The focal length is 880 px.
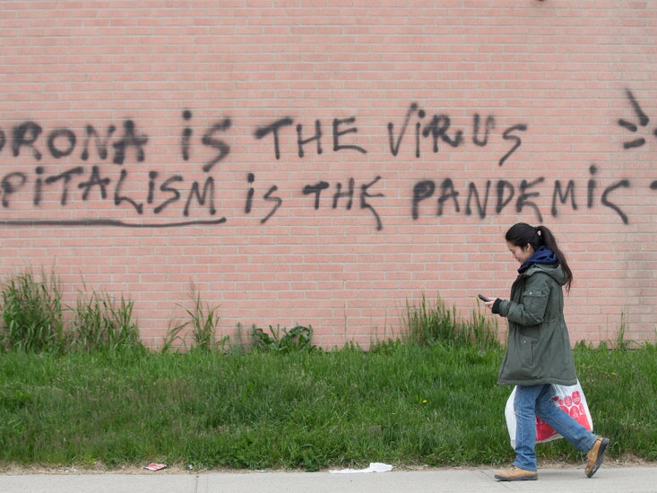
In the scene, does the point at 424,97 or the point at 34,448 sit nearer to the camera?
the point at 34,448

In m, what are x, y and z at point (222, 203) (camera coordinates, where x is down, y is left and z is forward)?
(-0.39, 0.98, 8.18)

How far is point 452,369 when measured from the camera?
284 inches

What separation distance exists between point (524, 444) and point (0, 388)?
3.80 metres

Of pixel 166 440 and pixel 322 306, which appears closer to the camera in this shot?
pixel 166 440

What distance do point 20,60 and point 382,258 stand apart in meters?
3.80

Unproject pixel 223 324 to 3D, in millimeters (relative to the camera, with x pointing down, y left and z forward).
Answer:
(716, 968, 8156)

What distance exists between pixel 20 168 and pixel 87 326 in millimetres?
1585

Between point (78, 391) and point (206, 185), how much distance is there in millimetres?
2386

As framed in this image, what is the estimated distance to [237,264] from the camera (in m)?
8.17

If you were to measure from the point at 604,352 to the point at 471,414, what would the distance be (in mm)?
2130

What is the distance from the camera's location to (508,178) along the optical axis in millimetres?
8288

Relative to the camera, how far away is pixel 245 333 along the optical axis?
816cm

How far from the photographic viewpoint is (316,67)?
323 inches

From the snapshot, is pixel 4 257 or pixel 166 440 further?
pixel 4 257

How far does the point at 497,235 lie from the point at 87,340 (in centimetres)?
390

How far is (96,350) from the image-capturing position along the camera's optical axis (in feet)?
26.1

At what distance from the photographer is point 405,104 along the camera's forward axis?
8248 millimetres

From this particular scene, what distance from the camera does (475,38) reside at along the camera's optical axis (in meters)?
8.29

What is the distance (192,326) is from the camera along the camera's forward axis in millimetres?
8144

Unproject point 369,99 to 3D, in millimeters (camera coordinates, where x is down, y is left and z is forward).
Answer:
(-1377, -385, 8230)
